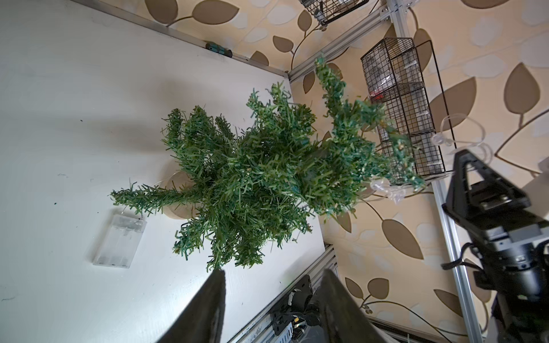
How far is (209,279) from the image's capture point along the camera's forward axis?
3.30 inches

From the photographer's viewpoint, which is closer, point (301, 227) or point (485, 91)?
point (301, 227)

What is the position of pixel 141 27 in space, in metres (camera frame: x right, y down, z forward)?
(-0.296, -0.301, 0.429)

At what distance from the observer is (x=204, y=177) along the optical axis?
291 millimetres

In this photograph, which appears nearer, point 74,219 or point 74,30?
point 74,219

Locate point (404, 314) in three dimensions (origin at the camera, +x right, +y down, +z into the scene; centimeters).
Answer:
(47.1, 48.6, 69.0)

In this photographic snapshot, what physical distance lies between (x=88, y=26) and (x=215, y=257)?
468 millimetres

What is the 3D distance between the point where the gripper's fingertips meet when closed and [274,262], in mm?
539

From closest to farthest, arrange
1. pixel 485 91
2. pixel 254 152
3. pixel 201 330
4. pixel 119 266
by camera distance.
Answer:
1. pixel 201 330
2. pixel 254 152
3. pixel 119 266
4. pixel 485 91

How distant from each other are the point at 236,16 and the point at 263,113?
47.6 centimetres

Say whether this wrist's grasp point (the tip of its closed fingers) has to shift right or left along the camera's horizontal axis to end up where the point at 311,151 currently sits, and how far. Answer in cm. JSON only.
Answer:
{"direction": "right", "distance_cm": 3.8}

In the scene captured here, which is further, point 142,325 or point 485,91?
point 485,91

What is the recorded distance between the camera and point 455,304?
0.587 meters

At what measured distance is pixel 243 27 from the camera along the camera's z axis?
549 millimetres

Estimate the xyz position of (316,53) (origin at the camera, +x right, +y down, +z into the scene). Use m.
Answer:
(0.167, -0.435, 0.757)

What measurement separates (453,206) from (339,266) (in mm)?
653

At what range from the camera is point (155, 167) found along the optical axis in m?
0.400

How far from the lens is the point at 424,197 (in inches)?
24.07

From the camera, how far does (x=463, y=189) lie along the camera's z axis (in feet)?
0.895

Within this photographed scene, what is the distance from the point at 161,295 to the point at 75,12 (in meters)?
0.520

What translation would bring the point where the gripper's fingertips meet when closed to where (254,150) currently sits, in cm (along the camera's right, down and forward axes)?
(-2.0, -7.0, 10.4)

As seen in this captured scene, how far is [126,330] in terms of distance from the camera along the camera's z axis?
0.326 meters

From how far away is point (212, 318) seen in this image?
0.076 m

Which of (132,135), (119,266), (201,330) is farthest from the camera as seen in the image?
(132,135)

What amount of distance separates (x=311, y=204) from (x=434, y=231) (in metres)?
0.662

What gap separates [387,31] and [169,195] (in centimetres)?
76.8

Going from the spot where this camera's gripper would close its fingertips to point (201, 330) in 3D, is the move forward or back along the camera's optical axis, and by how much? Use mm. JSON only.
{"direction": "back", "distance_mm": 31}
